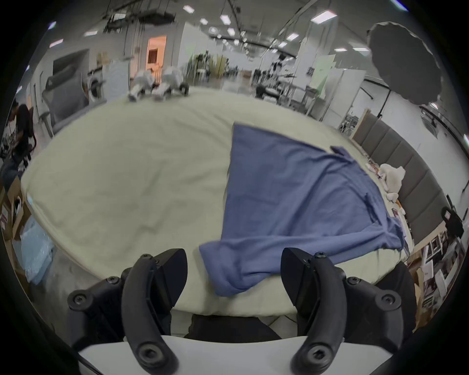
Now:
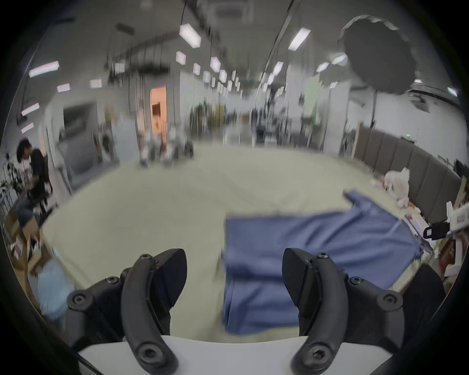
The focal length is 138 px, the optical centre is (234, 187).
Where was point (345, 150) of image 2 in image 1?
[343, 131]
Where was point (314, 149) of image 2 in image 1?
[313, 118]
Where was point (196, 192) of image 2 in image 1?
[186, 125]
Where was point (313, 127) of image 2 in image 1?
[316, 99]
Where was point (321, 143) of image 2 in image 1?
[321, 116]
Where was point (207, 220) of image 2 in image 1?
[196, 152]
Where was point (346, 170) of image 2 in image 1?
[344, 145]
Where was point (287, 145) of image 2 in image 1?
[287, 107]
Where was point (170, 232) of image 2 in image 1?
[150, 161]
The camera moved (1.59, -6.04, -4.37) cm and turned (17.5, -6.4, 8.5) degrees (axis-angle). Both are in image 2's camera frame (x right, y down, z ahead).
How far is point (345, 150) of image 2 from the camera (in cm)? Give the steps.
Match in image 1: (343, 131)
Lens distortion: too large to triangulate
Depth ≈ 328.9 cm
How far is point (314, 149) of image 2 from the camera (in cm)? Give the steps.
Match in image 1: (313, 118)
Lens distortion: too large to triangulate
Depth ≈ 345.5 cm
